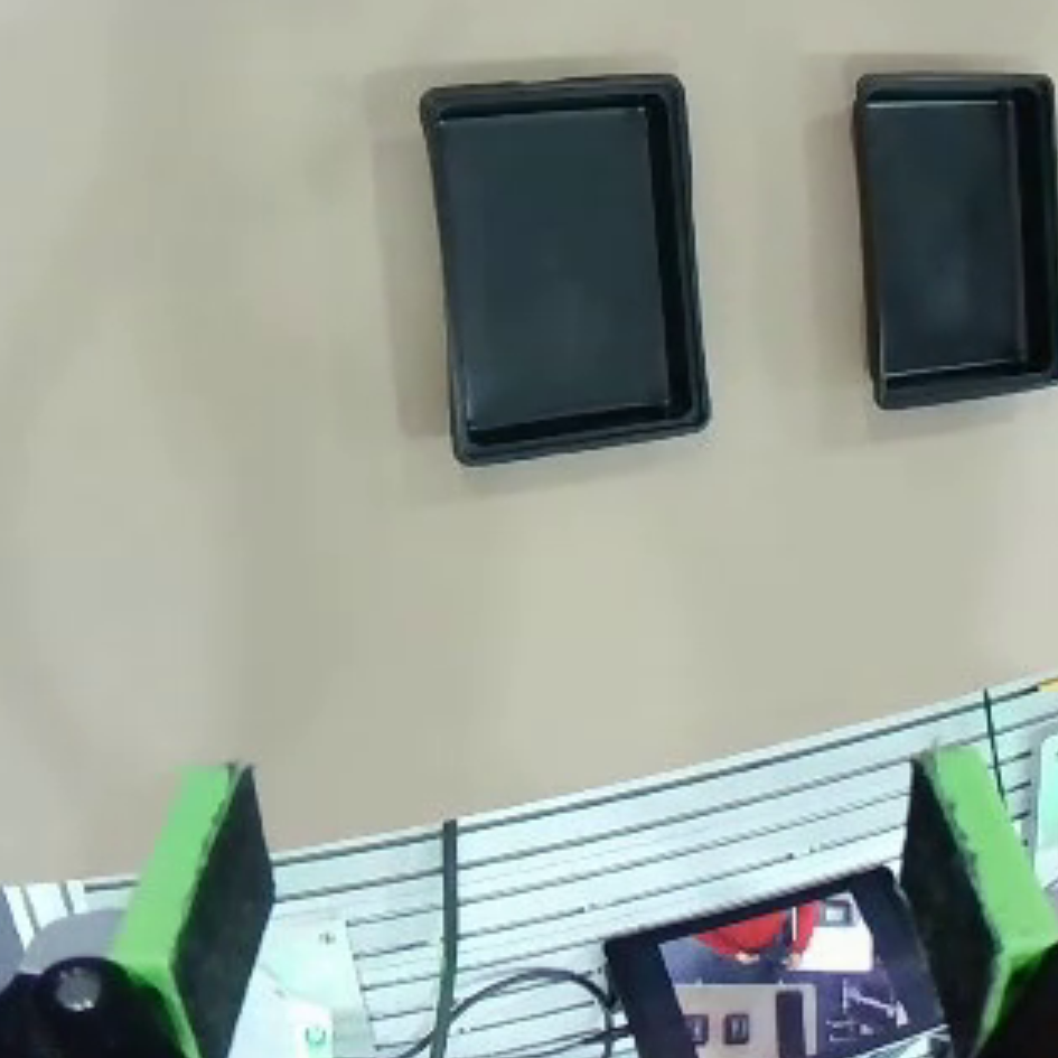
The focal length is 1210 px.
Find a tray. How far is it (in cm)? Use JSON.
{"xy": [565, 230], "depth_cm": 63.6}
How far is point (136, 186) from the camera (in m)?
0.572
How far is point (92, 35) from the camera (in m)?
0.553
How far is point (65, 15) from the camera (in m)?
0.547
